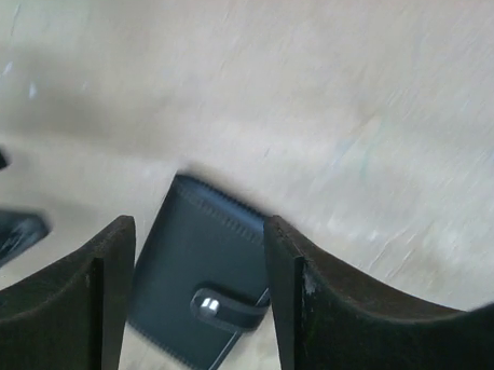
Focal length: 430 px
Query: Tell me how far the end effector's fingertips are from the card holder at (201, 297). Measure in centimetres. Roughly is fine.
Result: 10
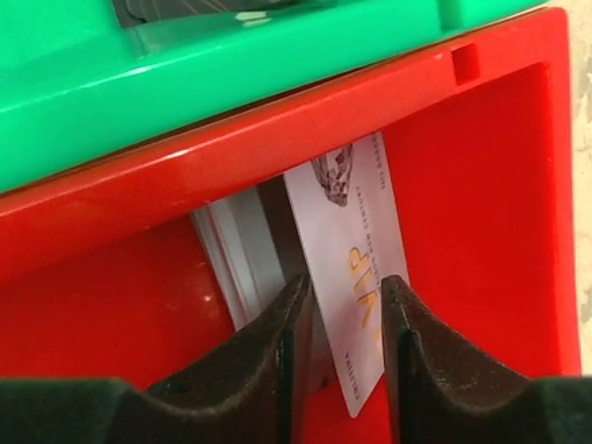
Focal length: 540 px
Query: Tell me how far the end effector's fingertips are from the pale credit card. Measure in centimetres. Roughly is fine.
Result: 2
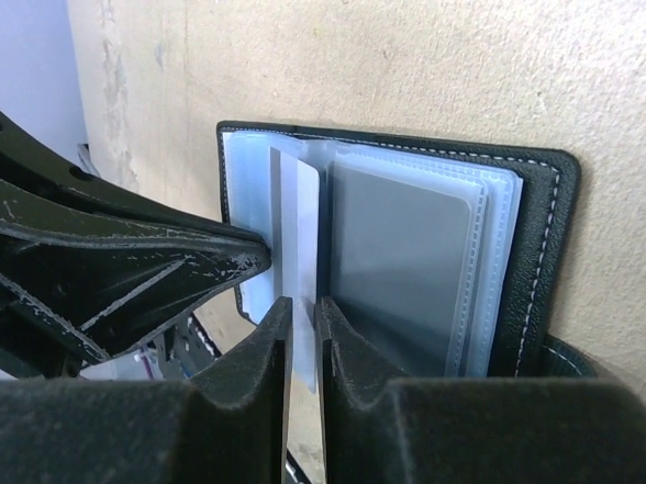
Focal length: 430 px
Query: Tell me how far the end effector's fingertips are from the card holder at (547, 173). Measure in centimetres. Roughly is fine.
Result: 9
